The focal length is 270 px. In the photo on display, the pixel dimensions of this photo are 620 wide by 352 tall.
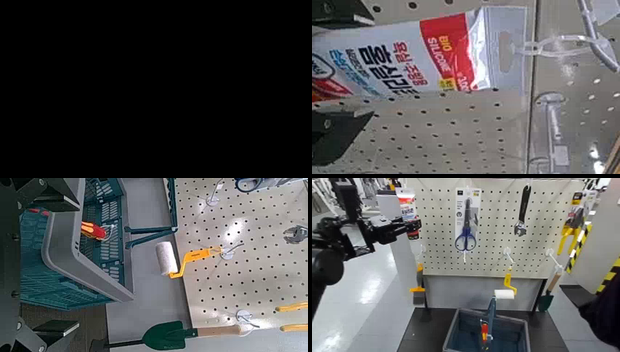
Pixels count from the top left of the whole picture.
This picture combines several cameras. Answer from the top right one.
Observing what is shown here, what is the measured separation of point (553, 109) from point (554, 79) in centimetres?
5.5

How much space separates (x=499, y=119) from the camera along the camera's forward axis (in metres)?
0.339

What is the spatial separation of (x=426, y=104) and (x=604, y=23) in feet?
0.664

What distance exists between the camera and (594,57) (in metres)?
0.252

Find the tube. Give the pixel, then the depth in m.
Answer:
[407, 58], 0.118 m

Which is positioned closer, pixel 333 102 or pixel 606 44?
pixel 606 44

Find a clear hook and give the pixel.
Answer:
[574, 42]

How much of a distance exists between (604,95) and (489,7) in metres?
0.247

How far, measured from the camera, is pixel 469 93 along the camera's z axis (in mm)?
297

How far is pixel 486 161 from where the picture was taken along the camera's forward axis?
436mm

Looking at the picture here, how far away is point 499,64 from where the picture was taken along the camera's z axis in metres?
0.132

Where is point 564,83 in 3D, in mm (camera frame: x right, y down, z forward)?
(107, -4, 283)

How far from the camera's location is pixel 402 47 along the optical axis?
0.378 ft

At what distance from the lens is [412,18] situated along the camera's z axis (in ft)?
0.728

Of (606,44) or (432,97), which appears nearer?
(606,44)

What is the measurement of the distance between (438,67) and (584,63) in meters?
0.191

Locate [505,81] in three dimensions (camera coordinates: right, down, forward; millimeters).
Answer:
(21, -3, 143)

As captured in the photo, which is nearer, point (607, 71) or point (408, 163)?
point (607, 71)

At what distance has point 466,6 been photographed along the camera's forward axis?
210mm
